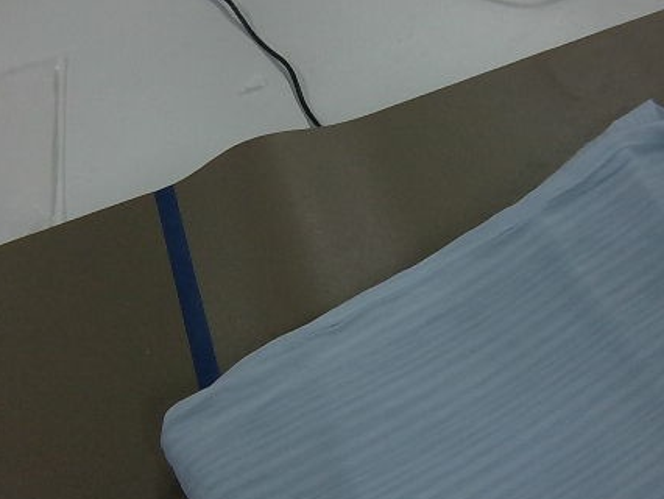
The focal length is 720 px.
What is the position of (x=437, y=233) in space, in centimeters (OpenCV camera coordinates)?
(4.7, -0.7, 32.2)

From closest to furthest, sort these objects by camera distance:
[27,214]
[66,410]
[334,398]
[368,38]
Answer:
[334,398] → [66,410] → [27,214] → [368,38]

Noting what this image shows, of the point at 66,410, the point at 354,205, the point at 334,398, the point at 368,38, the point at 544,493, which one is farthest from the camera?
the point at 368,38

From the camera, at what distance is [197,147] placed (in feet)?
1.67

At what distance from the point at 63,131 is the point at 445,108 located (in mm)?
310

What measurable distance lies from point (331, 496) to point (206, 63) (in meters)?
0.38

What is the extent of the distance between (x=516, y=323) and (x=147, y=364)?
0.15 m

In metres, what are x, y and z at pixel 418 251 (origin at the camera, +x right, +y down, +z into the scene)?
(0.038, 0.001, 0.319)

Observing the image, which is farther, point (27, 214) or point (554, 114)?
point (27, 214)

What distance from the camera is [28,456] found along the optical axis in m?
0.30

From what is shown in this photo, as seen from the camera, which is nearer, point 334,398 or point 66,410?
point 334,398

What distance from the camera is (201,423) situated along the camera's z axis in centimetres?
26.8

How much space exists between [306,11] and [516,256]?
344 mm

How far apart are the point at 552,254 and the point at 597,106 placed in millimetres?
96

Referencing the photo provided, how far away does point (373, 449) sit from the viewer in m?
0.27

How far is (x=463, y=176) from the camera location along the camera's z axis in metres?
0.34

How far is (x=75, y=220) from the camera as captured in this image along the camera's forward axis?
1.172 feet

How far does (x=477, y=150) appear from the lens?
13.40 inches

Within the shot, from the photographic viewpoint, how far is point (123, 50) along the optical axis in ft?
1.88

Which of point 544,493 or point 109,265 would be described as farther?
point 109,265

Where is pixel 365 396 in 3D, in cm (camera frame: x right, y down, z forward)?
(1.3, 5.6, 27.7)

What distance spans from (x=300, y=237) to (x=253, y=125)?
0.20 metres

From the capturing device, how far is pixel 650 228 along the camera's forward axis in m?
0.29
